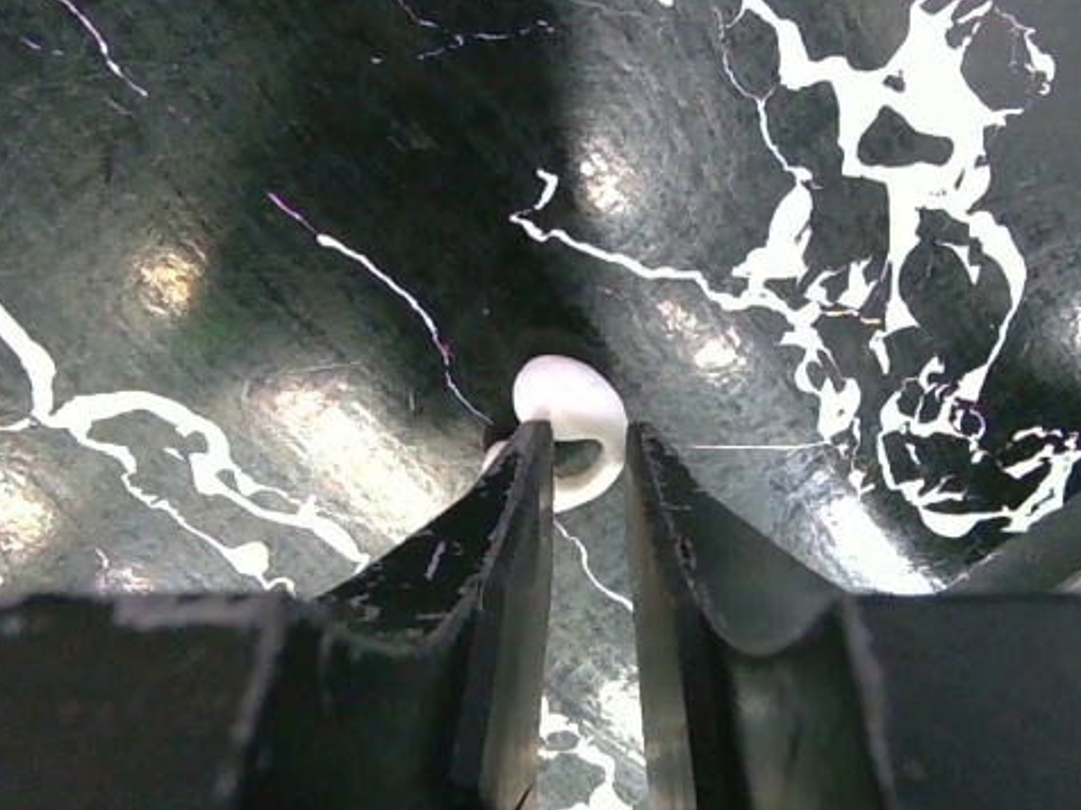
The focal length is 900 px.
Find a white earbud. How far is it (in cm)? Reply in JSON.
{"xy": [558, 392], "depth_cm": 15.7}
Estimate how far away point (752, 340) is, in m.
0.163
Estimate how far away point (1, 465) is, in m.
0.150
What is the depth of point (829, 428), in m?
0.172
